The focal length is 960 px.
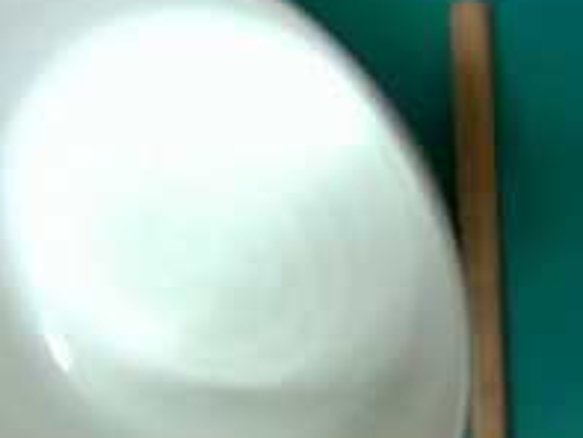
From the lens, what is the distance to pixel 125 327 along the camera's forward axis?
0.205m

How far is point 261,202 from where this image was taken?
7.37 inches

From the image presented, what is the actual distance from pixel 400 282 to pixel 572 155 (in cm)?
4.0

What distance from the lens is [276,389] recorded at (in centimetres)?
19.2

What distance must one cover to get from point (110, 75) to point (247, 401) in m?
0.067

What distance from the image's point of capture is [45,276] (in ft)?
0.675

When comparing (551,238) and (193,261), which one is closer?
(551,238)

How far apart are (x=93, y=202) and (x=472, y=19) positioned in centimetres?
8.3

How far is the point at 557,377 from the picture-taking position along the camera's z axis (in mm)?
180

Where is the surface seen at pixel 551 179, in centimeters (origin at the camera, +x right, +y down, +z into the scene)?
(4.8, -0.7, 17.3)

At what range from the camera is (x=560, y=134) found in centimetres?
17.0

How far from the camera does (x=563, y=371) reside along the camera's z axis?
0.589ft

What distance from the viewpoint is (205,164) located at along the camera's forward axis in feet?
0.621

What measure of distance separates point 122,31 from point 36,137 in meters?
0.029

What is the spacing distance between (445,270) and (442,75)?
5.2 centimetres

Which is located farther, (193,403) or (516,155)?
(193,403)

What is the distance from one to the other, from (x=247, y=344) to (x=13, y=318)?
47 millimetres

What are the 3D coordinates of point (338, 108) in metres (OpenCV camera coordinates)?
(0.009, -0.020, 0.178)

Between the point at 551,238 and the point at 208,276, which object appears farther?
the point at 208,276

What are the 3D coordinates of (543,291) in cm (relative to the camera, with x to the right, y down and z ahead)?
(4.8, 1.4, 17.8)

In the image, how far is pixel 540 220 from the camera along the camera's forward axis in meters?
0.175
